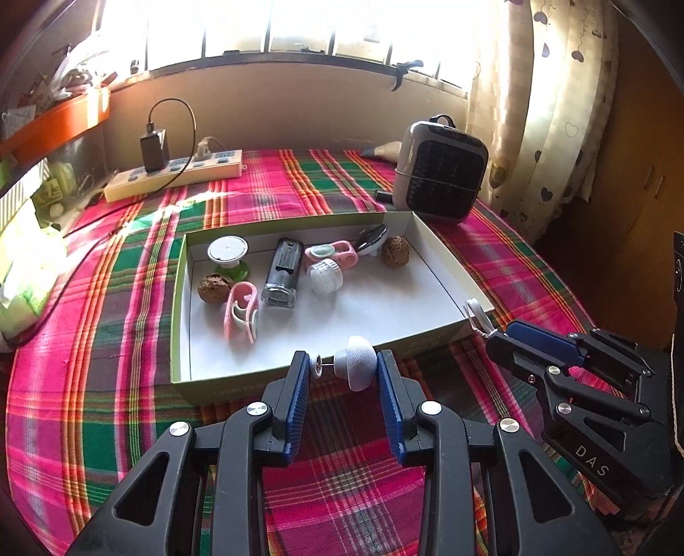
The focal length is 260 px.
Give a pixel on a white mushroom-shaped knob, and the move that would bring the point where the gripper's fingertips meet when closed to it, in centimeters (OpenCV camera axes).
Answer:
(357,362), offset (0.7, -0.4, -2.1)

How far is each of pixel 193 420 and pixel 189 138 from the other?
1.874 feet

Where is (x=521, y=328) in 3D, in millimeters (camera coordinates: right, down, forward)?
(118, 24, 143)

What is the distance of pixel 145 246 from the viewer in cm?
23.7

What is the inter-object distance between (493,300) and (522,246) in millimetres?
194

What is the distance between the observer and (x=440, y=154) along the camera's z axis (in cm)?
27.4

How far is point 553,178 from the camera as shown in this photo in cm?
61.0

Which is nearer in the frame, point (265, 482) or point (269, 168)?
point (265, 482)

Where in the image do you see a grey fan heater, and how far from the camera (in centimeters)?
(440, 170), 28.8 centimeters

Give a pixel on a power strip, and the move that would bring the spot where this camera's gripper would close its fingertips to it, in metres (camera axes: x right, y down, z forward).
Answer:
[171, 173], offset (-0.268, -0.220, 0.190)

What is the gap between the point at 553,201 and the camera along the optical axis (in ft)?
2.172

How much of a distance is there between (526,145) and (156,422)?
99.1 cm

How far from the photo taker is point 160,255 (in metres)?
0.229

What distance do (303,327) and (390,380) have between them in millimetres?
116

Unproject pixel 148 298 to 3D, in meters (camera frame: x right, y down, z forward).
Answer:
(-0.177, 0.007, 0.195)

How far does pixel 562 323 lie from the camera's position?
0.251 m

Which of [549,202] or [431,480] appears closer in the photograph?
[431,480]

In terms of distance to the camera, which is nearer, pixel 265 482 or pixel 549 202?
pixel 265 482

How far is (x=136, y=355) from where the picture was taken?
0.512 ft

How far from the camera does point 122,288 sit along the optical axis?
19.4cm
